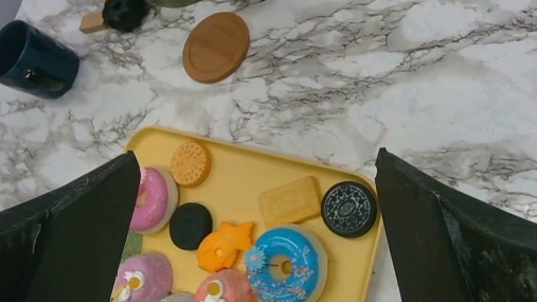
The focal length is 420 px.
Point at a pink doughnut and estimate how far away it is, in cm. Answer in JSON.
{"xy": [151, 199], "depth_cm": 41.6}
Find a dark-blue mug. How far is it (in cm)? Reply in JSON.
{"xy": [31, 59], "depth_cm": 53.4}
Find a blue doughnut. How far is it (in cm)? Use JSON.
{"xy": [286, 265], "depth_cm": 34.0}
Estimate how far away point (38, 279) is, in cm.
8.5
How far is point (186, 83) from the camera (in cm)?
49.3
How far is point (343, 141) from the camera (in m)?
0.379
